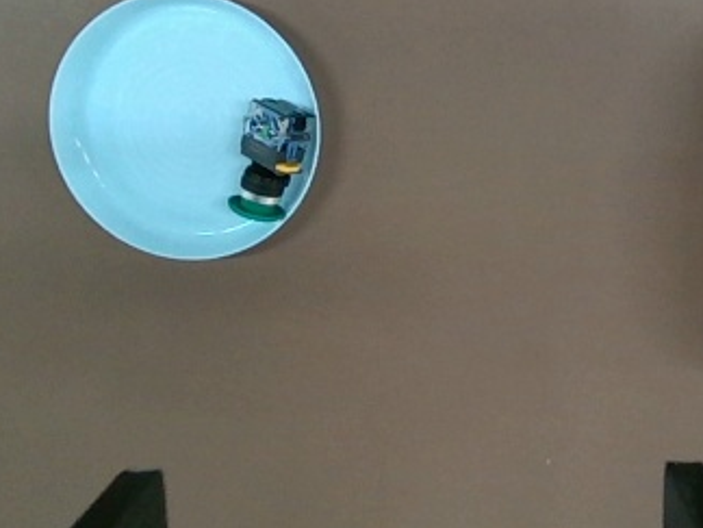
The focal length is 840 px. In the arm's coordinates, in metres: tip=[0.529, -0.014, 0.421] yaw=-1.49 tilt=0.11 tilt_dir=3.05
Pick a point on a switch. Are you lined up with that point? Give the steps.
Switch: at (270, 161)
Going straight down, the gripper lands at: (470, 131)
Gap right in the picture ≈ -0.130 m
Gap up in the picture ≈ -0.013 m
Picture right, in the arm's axes = (cos(yaw), sin(yaw)) = (cos(-1.49), sin(-1.49)) = (0.081, -0.997)
Picture up, in the arm's axes = (-sin(yaw), cos(yaw)) = (0.997, 0.081)
Move = gap right × picture right + gap up × picture up = -0.130 × (0.081, -0.997) + (-0.013) × (0.997, 0.081) = (-0.023, 0.129) m
Goal = tip + move = (0.529, -0.014) + (-0.023, 0.129) = (0.506, 0.115) m
Distance to move = √((-0.023)² + 0.129²) = 0.131 m
Lined up (within 0.02 m)? 0.131 ≥ 0.02, so no
